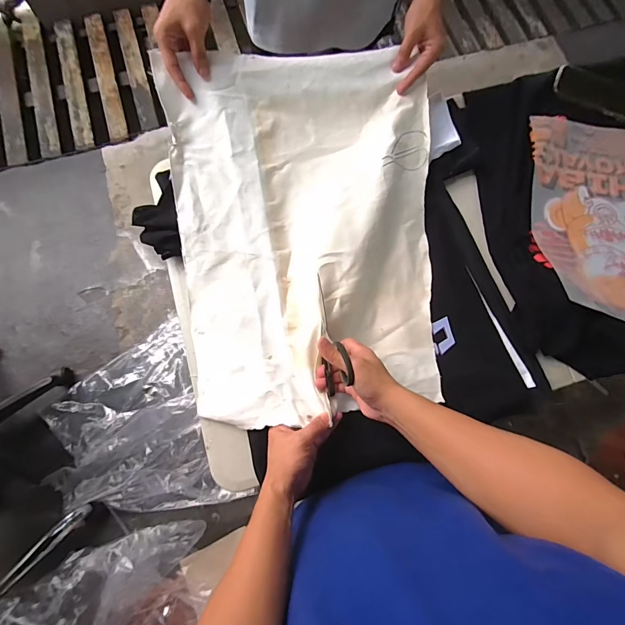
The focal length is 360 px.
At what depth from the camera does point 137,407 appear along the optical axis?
1.33m

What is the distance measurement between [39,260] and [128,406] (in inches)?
28.50

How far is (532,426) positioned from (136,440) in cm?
146.1

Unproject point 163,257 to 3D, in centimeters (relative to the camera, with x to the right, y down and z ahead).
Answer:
(-25.1, -9.4, 60.0)

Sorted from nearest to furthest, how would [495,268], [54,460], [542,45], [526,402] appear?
[526,402] → [495,268] → [54,460] → [542,45]

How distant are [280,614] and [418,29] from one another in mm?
836

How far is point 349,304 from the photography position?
1.835ft

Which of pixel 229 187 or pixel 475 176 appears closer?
pixel 229 187

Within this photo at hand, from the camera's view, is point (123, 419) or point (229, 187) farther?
point (123, 419)

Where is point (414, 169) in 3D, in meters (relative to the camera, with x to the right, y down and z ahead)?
(0.184, -0.259, 0.636)

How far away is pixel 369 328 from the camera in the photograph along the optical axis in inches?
23.04

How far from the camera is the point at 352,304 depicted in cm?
56.2

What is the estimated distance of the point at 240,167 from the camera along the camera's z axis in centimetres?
59.4

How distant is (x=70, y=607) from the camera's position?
41.31 inches

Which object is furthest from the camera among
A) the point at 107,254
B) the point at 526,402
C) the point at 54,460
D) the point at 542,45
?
the point at 542,45

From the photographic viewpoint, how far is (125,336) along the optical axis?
140.6cm

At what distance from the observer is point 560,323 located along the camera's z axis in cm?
58.0

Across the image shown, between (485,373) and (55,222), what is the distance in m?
1.75

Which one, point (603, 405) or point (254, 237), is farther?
point (603, 405)

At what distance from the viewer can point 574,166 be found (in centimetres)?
70.7

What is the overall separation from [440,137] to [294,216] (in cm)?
33.0

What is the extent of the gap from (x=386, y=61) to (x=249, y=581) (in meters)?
0.79

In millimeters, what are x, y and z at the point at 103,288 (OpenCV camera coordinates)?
(-838, -96, 1428)
